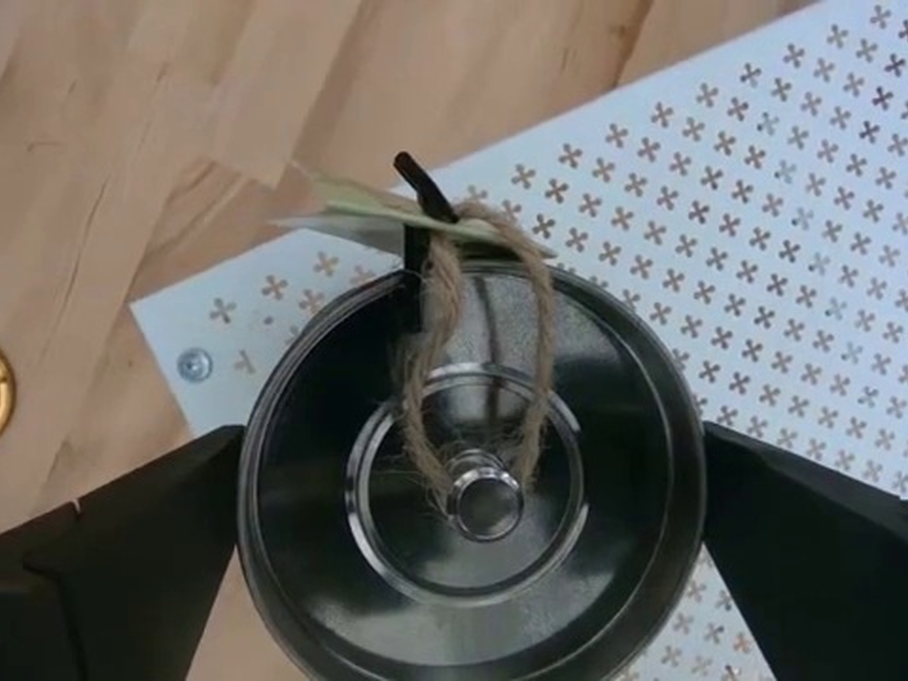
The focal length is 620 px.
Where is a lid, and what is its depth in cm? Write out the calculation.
Pixel: (519, 587)
Endpoints: (241, 468), (702, 472)
Apparent span = sqrt((702 - 241)^2 + (472 - 468)^2) = 461 px
Actual span ≈ 7.3 cm
Depth = focal length * actual span / apparent span = 620 * 7.3 / 461 = 9.8 cm
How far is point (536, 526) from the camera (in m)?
0.096
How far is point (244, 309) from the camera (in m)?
0.176
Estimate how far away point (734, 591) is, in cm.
9.5
